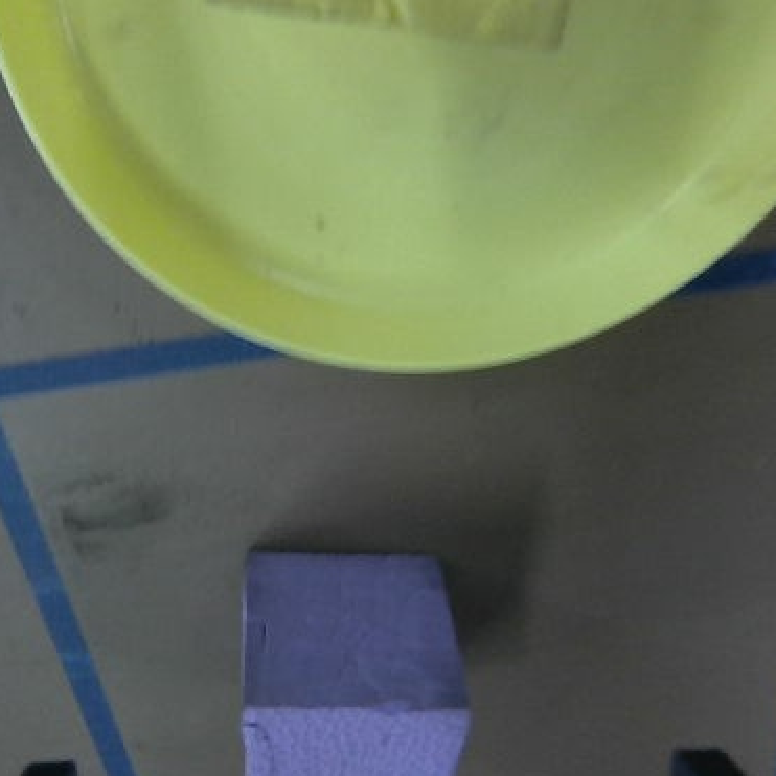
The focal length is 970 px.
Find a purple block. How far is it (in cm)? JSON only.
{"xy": [354, 728], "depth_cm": 24.2}
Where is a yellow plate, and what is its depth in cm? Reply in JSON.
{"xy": [461, 231], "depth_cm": 23.6}
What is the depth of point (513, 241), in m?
0.237
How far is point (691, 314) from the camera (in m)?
0.254
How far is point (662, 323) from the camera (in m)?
0.255
